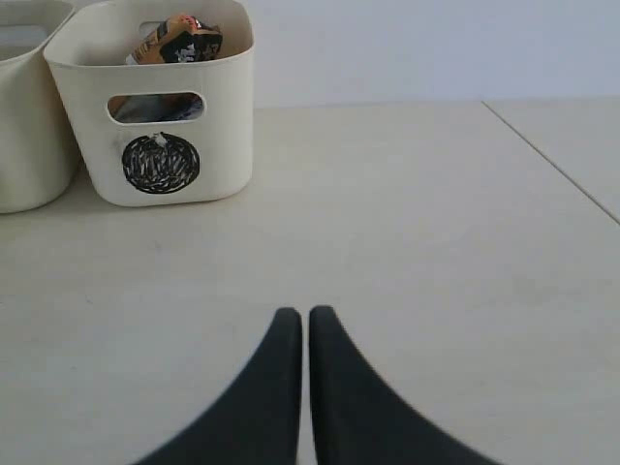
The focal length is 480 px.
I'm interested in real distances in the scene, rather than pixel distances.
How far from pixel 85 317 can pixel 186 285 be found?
7.4 cm

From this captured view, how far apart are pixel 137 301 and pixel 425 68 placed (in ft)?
1.610

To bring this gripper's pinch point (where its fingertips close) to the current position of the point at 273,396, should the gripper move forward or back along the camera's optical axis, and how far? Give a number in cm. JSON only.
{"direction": "back", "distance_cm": 4.2}

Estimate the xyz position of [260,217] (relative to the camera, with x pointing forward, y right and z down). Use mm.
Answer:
(458, -47, 4)

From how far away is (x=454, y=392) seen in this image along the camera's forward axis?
308 mm

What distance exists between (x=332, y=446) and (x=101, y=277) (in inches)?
14.44

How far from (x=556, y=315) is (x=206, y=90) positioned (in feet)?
1.071

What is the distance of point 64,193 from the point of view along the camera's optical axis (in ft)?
1.595

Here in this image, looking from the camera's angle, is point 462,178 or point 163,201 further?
point 462,178

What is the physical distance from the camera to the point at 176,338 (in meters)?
0.339

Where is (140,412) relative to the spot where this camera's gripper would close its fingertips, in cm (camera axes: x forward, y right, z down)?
(17.4, -10.2, 8.9)

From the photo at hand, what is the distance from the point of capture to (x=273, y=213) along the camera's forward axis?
463mm

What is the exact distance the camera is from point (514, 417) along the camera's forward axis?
29.5cm

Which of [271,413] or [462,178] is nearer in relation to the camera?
[271,413]

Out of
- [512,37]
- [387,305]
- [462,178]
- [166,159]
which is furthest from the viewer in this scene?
[512,37]

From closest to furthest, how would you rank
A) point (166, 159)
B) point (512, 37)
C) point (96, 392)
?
point (96, 392) → point (166, 159) → point (512, 37)

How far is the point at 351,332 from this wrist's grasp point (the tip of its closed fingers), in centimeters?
23.4

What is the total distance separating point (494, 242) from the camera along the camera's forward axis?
0.431 meters

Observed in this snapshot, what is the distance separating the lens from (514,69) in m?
0.673

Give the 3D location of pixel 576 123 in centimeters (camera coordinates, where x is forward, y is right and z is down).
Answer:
(63.6, 35.4, -11.8)

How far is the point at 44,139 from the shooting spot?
435 mm

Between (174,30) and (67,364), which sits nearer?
(67,364)

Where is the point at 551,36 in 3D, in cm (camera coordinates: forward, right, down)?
(64.8, 32.6, -23.8)

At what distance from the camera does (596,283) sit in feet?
1.278

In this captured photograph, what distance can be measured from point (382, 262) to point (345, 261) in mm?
31

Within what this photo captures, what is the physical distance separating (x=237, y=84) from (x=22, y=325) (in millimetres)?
249

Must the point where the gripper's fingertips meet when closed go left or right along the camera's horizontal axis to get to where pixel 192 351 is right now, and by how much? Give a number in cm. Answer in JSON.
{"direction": "left", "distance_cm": 8.0}
